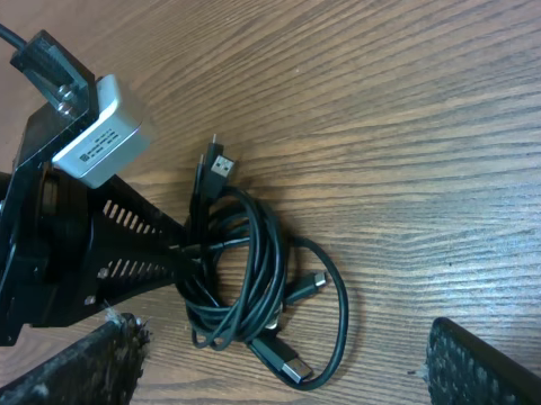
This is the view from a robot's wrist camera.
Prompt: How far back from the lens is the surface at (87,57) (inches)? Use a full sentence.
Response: The estimated depth of the surface at (87,57) from the camera is 19.9 in.

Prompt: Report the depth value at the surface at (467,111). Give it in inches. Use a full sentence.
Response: Looking through the camera, the surface at (467,111) is about 7.4 in away.

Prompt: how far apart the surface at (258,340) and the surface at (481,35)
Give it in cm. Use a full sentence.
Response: A string stretched from the surface at (258,340) to the surface at (481,35) would measure 21.6 cm.

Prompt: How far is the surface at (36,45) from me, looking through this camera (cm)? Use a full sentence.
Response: The distance from the camera to the surface at (36,45) is 16.6 cm.

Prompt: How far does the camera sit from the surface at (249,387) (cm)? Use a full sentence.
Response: Looking through the camera, the surface at (249,387) is about 23.2 cm away.

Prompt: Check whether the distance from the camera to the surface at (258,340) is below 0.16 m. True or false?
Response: false

